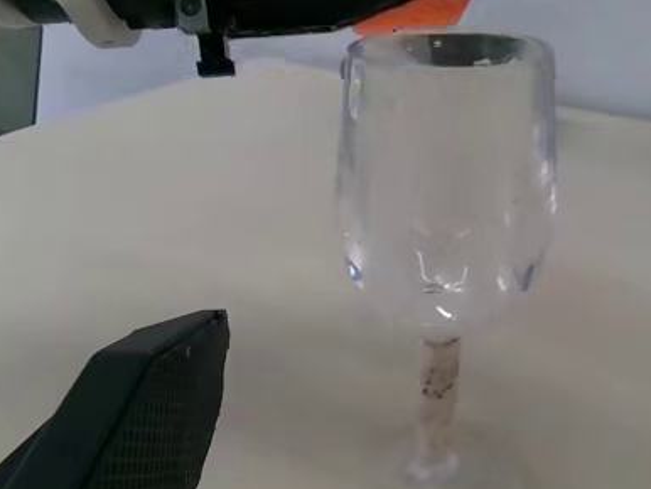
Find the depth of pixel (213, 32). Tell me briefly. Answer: Approximately 21.9 centimetres.
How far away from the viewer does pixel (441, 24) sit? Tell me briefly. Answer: 23.3 centimetres, roughly.
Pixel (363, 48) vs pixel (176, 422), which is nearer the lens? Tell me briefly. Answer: Pixel (176, 422) is closer.
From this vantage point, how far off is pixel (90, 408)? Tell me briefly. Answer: Estimated at 7.0 centimetres.
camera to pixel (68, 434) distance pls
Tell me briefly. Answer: Estimated at 6.7 centimetres.
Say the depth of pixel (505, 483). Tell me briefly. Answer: Looks like 25.2 centimetres.
